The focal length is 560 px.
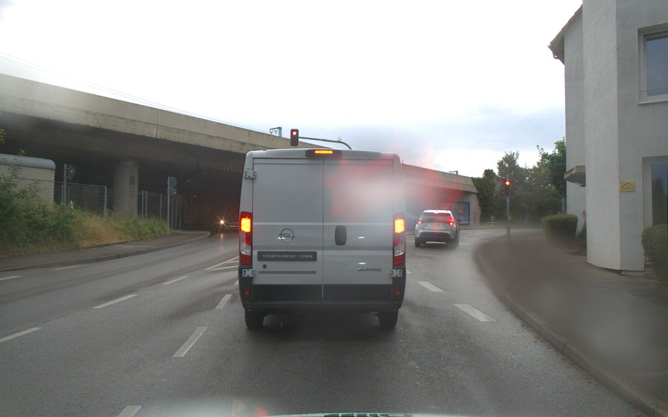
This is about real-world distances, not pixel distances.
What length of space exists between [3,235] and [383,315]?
1527 centimetres

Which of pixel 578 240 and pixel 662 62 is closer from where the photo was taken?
pixel 662 62

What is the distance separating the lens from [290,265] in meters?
6.63

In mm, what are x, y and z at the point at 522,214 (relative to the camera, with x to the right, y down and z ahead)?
(24916, 1219, 76381)

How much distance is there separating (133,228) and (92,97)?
30.6ft

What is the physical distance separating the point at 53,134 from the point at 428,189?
1748 inches

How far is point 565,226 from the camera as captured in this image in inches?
828

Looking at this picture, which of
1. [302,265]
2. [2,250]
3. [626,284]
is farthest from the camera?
[2,250]

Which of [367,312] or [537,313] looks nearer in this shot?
[367,312]

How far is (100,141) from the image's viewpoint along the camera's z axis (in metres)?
34.4

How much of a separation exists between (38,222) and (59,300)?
10157mm

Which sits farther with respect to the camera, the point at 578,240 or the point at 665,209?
the point at 578,240

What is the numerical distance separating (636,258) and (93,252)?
656 inches

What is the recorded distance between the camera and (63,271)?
47.9 ft

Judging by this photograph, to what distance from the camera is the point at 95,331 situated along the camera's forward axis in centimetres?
715

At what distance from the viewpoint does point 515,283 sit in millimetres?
11207

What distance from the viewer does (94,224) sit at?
23.4m

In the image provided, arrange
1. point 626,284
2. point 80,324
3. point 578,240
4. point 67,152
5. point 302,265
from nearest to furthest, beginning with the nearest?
1. point 302,265
2. point 80,324
3. point 626,284
4. point 578,240
5. point 67,152

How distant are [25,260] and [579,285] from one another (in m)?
15.0

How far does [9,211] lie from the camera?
17.8 meters

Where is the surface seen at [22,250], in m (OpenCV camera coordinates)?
(-10.05, 1.37, 17.79)

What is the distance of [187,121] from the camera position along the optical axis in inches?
1437

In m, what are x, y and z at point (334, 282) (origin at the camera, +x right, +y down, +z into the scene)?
(-0.06, 0.87, 6.65)
